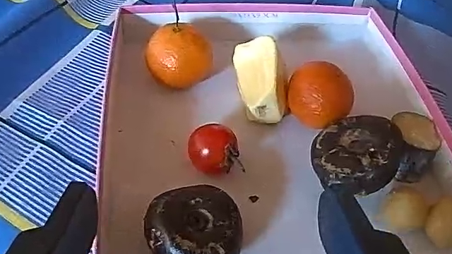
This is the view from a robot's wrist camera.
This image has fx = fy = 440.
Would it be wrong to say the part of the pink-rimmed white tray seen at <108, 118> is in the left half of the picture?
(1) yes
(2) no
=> (2)
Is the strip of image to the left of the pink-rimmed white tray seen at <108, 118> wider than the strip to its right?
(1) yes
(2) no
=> (2)
